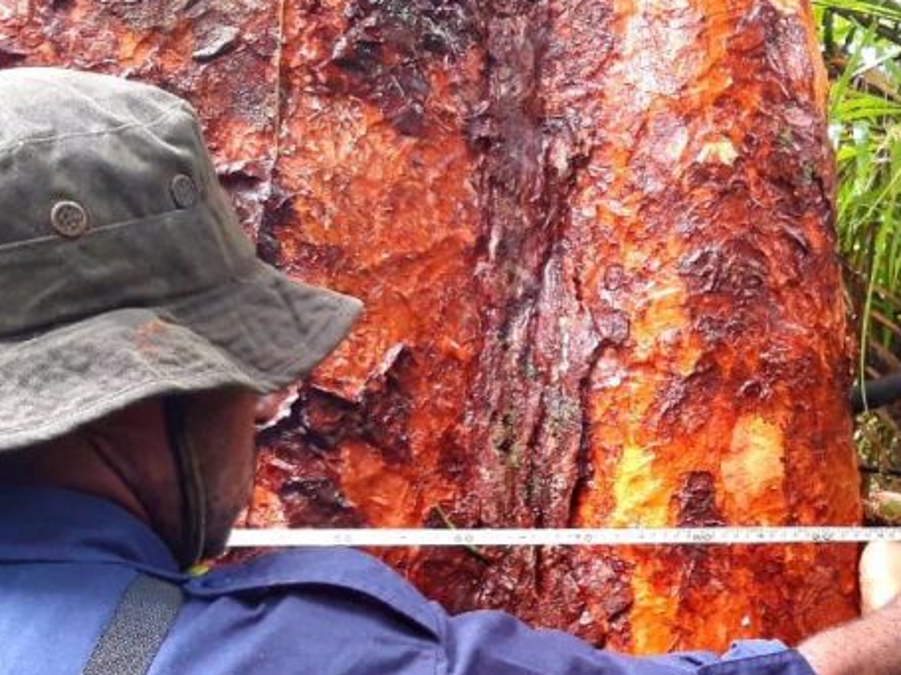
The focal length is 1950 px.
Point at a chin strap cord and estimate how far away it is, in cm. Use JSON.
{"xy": [187, 482], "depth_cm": 119.2}
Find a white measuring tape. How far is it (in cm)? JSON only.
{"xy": [591, 539], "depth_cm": 139.7}
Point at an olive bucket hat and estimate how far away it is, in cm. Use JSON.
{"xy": [38, 272], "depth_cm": 110.0}
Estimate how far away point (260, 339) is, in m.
1.199
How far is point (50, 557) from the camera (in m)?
1.107
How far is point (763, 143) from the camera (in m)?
1.586
